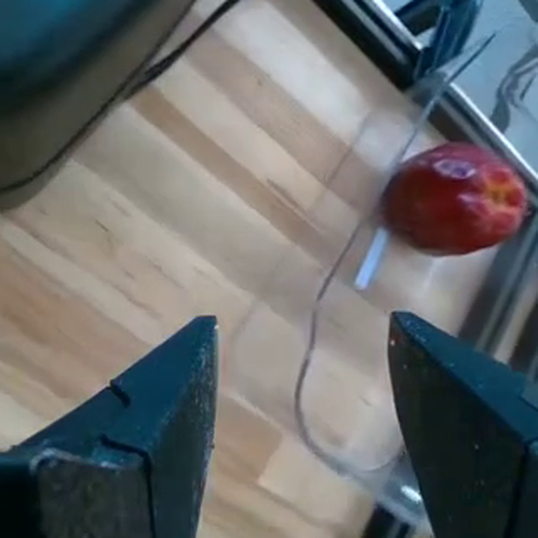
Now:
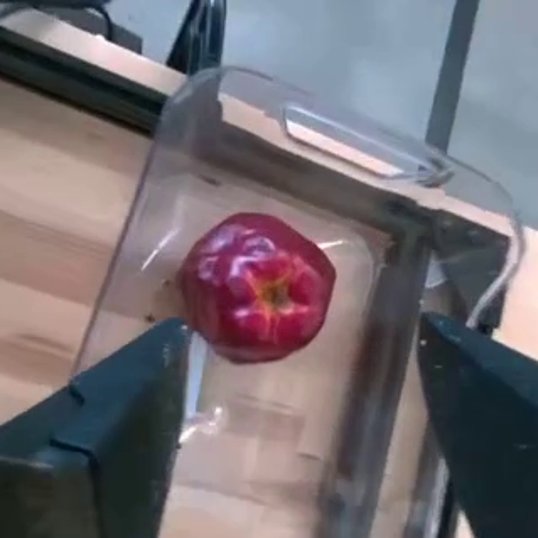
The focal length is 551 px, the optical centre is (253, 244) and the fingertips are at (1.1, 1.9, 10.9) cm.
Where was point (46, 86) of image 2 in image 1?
[337, 7]
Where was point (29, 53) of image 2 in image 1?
out of view
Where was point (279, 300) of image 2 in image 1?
[498, 200]
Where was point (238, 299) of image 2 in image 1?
[475, 188]
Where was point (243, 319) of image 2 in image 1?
[471, 204]
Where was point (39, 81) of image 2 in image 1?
[335, 2]
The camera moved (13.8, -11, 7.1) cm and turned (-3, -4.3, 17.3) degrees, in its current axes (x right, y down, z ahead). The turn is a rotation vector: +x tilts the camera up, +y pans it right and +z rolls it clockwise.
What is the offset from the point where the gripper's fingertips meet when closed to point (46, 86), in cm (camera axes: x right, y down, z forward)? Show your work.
In image 1: (337, 7)
Lens distortion: small
Without the rotation = (337, 7) rotated by (3, 4.3, -17.3) degrees = (300, -51)
Shift in x = 300 − 46 = 254 px
Pixels from centre = 300 − 253 = 47 px
Depth = (focal length × move right − pixels from centre × move ahead) ÷ shift = (551 × 13.8 − 47 × 7.1) ÷ 254 = (7603.8 − 333.7) ÷ 254 = 7270.1 ÷ 254 = 28.6 cm
Right of the camera ≈ -10.9 cm
Down from the camera ≈ -8.2 cm
Offset = (right, down, depth) − fingertips = (-10.9, -8.2, 28.6) − (1.1, 1.9, 10.9) = (-12.0, -10.1, 17.7) cm
Between the fingers? no
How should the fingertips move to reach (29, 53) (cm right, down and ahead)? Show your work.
In image 1: out of view, so can't triangulate
Estimated depth ≈ 28.2 cm
Right of the camera ≈ -11.6 cm
Down from the camera ≈ -9.9 cm
Offset = (right, down, depth) − fingertips = (-11.6, -9.9, 28.2) − (1.1, 1.9, 10.9) = (-12.7, -11.8, 17.3) cm
Between the fingers? no
